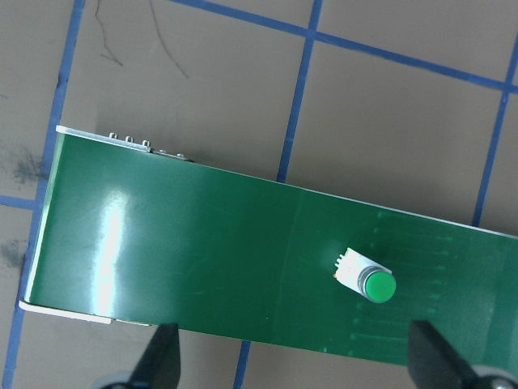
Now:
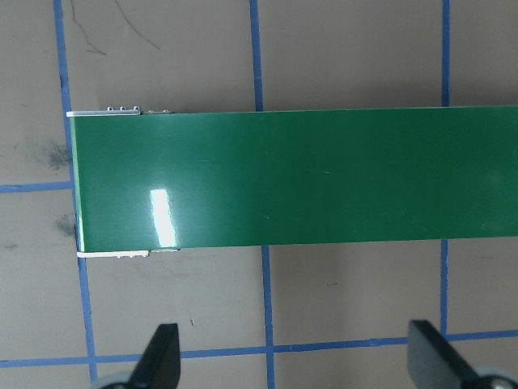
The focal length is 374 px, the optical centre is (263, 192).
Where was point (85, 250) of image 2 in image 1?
[30, 302]
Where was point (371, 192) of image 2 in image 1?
[390, 307]
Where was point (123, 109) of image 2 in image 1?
[129, 141]
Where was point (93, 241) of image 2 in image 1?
[44, 292]
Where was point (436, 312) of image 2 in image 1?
out of view
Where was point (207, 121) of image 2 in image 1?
[227, 181]
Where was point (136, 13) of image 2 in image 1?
[171, 30]
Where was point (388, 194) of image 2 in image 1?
[408, 314]
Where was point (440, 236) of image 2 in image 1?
hidden
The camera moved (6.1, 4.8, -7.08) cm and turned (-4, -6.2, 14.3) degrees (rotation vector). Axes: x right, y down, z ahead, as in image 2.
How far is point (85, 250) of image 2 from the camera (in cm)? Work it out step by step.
Same point in image 1: (30, 302)
Lens distortion: small
With the camera's turn undone = (30, 302) rotated by (4, 6.2, -14.3) degrees = (115, 314)
Disparity in y = 314 - 250 = 64 px
Pixels from centre = 314 - 192 = 122 px
Depth = (focal length × move down - pixels from centre × move ahead) / disparity = (374 × 4.8 - 122 × (-7.08)) / 64 = (1795.2 - (-863.76)) / 64 = 2658.96 / 64 = 41.5 cm
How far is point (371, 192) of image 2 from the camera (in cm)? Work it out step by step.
Same point in image 1: (390, 307)
Lens distortion: small
With the camera's turn undone = (390, 307) rotated by (4, 6.2, -14.3) degrees = (457, 243)
Disparity in x = 457 - 371 = 86 px
Pixels from centre = 457 - 263 = 194 px
Depth = (focal length × move right - pixels from centre × move ahead) / disparity = (374 × 6.1 - 194 × (-7.08)) / 86 = (2281.4 - (-1373.52)) / 86 = 3654.92 / 86 = 42.5 cm
